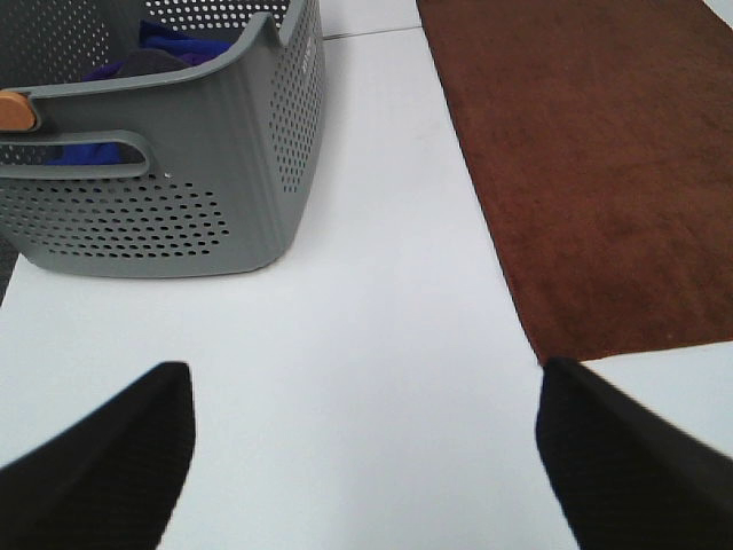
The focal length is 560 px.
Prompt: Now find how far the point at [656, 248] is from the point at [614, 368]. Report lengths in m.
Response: 0.120 m

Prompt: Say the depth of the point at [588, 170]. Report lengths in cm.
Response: 51.2 cm

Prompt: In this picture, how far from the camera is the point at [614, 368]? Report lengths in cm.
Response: 38.7 cm

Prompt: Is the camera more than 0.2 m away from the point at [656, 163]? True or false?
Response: true

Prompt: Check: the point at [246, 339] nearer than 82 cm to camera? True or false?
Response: true

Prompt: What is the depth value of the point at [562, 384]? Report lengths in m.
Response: 0.108 m

